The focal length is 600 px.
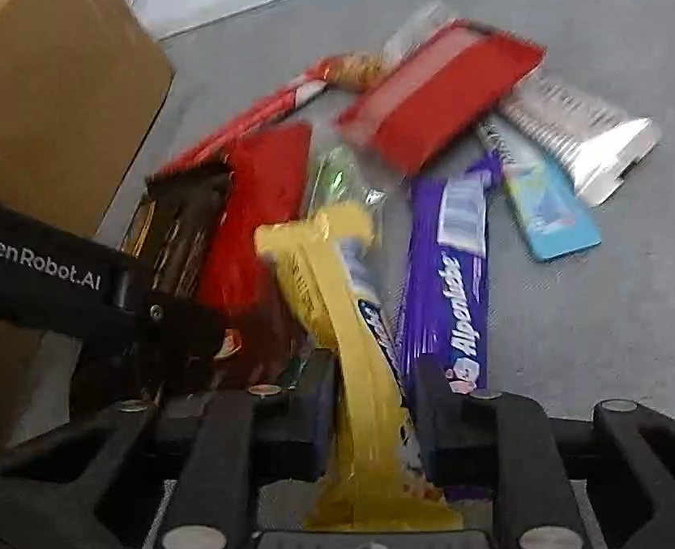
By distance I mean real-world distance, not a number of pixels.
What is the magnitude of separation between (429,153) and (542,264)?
60mm

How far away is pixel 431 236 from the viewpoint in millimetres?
195

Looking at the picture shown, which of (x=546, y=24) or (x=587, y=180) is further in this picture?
(x=546, y=24)

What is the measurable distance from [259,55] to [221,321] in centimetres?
21.8

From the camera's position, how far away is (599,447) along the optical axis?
0.274 ft

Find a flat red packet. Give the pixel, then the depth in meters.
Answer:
(437,95), 0.232 meters

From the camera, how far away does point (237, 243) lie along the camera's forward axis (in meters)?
0.217

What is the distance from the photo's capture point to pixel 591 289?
0.588 ft

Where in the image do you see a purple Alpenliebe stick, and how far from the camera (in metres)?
(449, 281), 0.184 metres

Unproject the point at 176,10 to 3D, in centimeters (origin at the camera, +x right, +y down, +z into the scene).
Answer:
(-13.5, -21.3, 44.9)

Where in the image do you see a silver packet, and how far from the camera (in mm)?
[583,135], 207 mm

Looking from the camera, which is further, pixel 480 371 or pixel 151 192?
pixel 151 192

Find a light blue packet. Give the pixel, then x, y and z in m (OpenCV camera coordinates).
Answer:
(542, 200), at (0.072, -0.025, 0.203)

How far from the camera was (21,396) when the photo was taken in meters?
0.255

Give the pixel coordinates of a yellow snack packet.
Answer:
[356, 330]

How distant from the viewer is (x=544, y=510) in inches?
2.50

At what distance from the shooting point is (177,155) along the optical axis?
1.037 ft

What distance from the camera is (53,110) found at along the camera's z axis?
275mm

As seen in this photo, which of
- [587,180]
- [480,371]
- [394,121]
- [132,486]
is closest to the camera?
[132,486]

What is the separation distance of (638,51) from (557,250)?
0.114 m

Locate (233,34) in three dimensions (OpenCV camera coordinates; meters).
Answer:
(-0.071, -0.159, 0.379)

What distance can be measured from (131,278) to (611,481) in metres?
0.126
